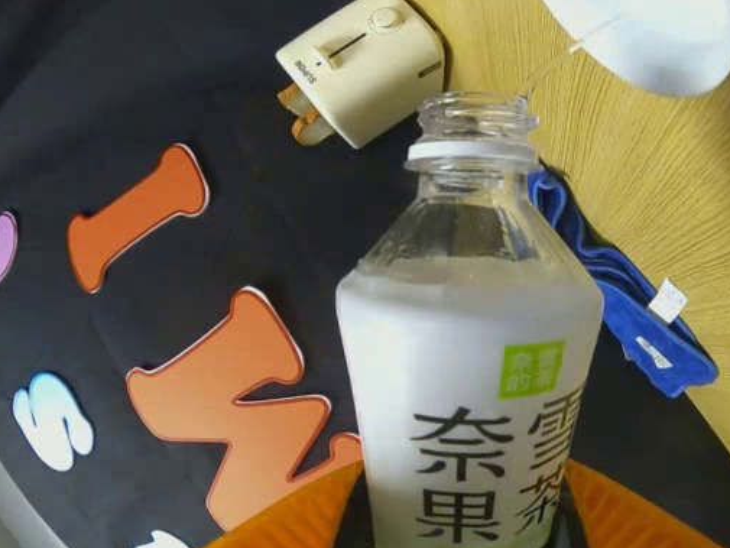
What's the camera-distance offset of the spot at pixel (691, 164) beyond the spot at pixel (724, 62)? Give it in centimetres.
13.0
The spot at pixel (156, 447) or the spot at pixel (375, 2): which one is farther away from the camera?
spot at pixel (156, 447)
The spot at pixel (237, 411) is how far from the camera? Give it in centimetres.
58.1
Distance of the spot at pixel (133, 473) from the lens? Give it in centimetres.
64.0
Checking: how far is the spot at pixel (687, 86) from my camera right now? Give it in centimetres.
9.3
